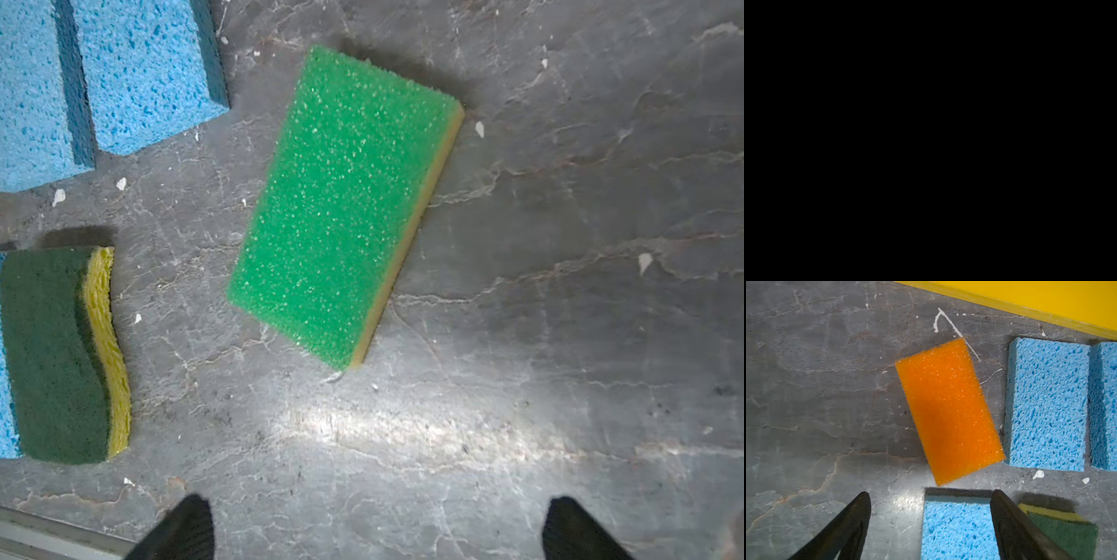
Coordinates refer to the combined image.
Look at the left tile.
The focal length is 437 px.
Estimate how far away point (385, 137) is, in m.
0.17
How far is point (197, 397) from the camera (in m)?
0.24
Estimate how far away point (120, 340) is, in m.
0.26
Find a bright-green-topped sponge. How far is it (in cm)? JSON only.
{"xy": [344, 205], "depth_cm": 18.2}
